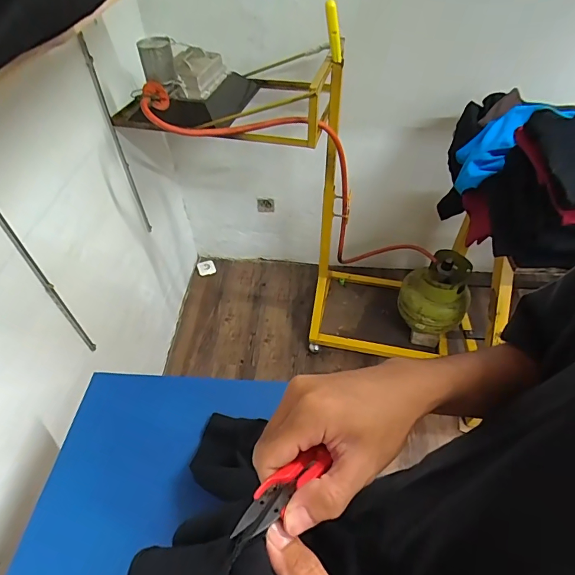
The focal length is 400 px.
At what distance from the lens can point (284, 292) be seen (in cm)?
192.5

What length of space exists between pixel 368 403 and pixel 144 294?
1.39m

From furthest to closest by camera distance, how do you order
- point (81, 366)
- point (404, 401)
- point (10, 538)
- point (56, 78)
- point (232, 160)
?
1. point (232, 160)
2. point (81, 366)
3. point (56, 78)
4. point (10, 538)
5. point (404, 401)

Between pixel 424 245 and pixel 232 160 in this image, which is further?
pixel 424 245

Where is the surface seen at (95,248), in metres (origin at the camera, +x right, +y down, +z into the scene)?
(-0.563, -0.115, 1.180)

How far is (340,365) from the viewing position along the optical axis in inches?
66.45

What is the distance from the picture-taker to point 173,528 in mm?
622

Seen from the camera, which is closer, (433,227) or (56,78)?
(56,78)

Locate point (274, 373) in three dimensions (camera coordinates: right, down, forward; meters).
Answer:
(-0.053, 0.345, 1.609)

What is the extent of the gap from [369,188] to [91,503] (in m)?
1.44

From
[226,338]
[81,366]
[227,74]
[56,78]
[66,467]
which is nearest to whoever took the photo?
[66,467]

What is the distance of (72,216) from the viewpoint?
107.5 centimetres

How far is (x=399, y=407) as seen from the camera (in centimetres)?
26.0

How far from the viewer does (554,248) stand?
84.4cm

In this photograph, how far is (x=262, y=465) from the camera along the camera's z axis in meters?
0.24

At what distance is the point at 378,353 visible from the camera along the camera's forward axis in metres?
1.63

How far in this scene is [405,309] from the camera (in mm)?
1534

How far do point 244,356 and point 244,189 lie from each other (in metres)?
0.73

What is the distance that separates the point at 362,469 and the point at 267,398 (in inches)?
20.86

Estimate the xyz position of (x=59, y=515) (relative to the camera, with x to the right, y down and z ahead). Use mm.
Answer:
(-333, 332, 588)

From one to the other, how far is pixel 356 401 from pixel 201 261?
190.3cm

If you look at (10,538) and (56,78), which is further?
(56,78)

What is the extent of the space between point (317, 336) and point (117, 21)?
1242 millimetres
